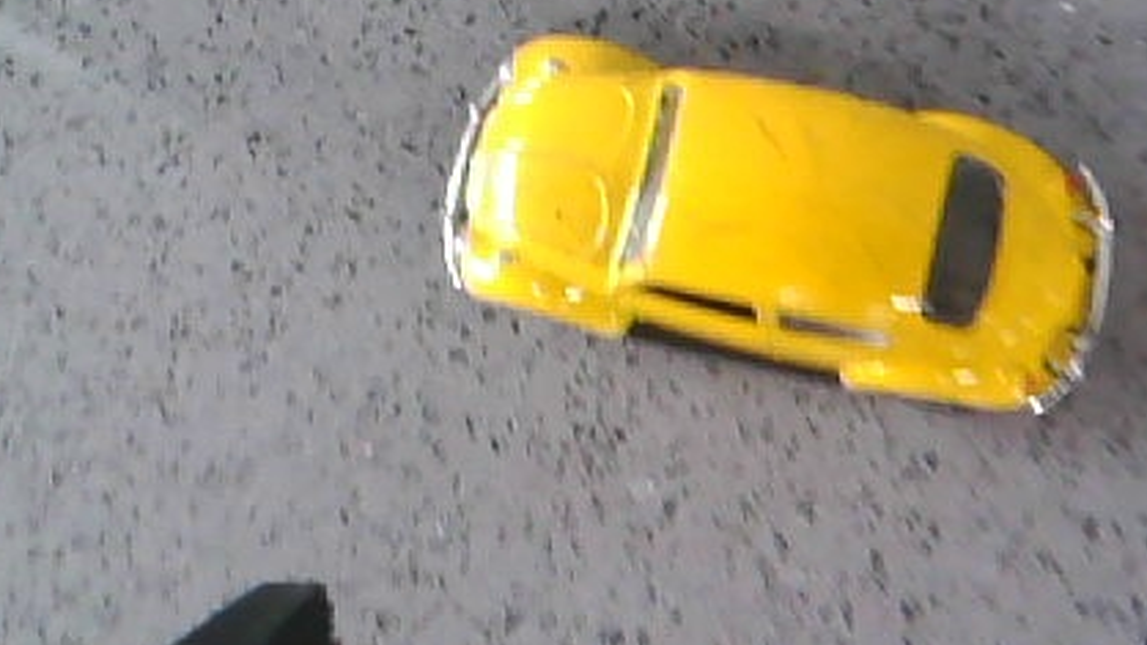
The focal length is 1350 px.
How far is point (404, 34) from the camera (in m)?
0.257
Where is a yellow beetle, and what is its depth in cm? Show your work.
Pixel: (920, 256)
Edge pixels: (754, 354), (808, 88)
Apparent span = √((808 - 754)² + (354 - 88)²) = 271 px
Physical span ≈ 4.4 cm
Depth = focal length · physical span / apparent span = 1350 · 4.4 / 271 = 21.9 cm
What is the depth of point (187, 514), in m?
0.247
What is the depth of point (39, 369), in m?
0.255
